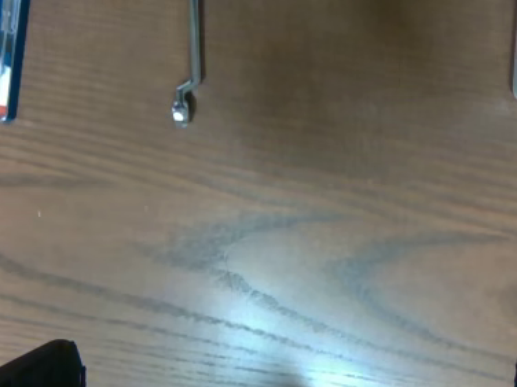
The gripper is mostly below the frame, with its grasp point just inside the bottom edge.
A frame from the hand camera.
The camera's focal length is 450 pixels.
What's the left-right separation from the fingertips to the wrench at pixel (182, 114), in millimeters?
Left: 70 millimeters.

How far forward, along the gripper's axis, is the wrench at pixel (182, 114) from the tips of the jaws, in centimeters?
19.1 centimeters.

